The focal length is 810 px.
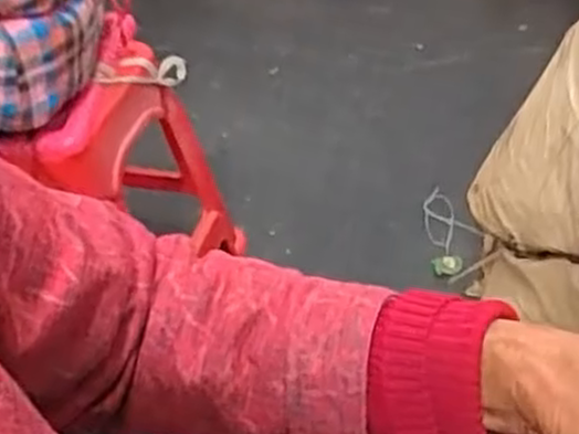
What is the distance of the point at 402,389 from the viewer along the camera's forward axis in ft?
1.024

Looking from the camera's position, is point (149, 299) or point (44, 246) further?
point (149, 299)

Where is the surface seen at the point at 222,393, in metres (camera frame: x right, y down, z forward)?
(-0.028, 0.075, 0.349)

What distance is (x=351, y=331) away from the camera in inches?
12.74

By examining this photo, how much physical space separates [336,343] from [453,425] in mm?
56

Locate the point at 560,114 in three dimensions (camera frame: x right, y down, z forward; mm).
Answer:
(357, -136, 1040)

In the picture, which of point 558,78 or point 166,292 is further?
point 558,78

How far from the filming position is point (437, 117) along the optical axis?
2017mm

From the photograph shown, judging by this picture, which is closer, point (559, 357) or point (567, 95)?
point (559, 357)

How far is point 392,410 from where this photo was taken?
1.041 feet

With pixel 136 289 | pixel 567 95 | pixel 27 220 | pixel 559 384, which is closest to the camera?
pixel 559 384

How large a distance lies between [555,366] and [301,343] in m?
0.104

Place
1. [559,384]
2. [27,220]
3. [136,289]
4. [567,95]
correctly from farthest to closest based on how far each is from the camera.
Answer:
[567,95], [136,289], [27,220], [559,384]

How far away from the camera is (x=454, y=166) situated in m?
1.930

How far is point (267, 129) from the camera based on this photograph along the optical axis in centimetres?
207.7

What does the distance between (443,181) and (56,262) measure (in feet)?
5.533

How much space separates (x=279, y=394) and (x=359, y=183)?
165.9cm

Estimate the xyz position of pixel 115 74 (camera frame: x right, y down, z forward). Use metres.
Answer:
(-0.256, -0.212, 1.240)

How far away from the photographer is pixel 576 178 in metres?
0.977

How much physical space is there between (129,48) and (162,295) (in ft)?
3.359

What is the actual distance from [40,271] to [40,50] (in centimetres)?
81.1

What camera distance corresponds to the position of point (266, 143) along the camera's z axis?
2056 mm

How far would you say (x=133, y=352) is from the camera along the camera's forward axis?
356 millimetres
